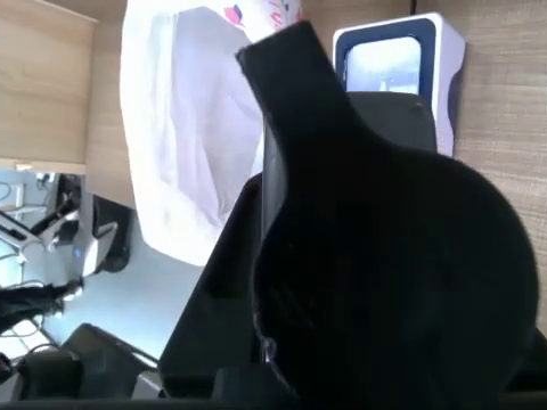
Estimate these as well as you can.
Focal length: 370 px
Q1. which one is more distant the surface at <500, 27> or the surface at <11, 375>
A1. the surface at <11, 375>

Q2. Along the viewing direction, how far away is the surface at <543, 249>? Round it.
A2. 11 inches

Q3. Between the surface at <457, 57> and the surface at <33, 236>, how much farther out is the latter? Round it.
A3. 68 inches

